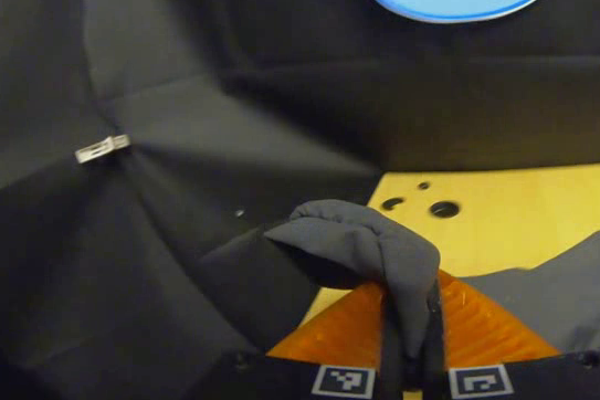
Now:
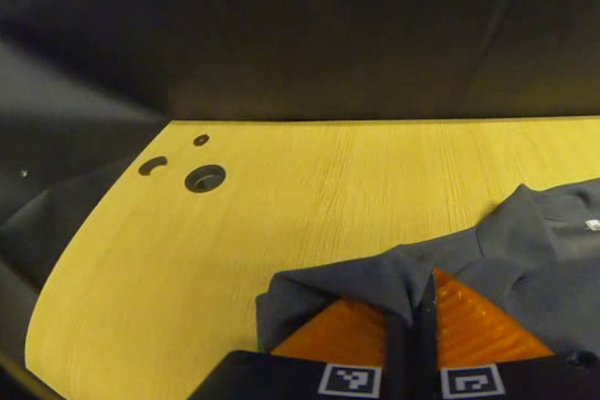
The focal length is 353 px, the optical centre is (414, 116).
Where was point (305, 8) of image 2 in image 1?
[532, 93]
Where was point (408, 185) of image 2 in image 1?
[593, 200]
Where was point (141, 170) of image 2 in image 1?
[384, 207]
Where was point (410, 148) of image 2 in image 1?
[586, 180]
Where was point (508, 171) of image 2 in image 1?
out of view
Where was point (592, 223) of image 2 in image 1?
out of view
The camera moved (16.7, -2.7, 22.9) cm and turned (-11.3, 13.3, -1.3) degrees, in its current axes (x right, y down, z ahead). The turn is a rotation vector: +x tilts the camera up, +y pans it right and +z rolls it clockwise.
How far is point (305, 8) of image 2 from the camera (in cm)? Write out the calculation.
Match in image 1: (532, 93)
Lens distortion: too large to triangulate
Depth ~ 31.6 cm
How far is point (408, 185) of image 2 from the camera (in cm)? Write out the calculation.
Match in image 1: (593, 200)
Lens distortion: too large to triangulate
Depth ~ 34.9 cm
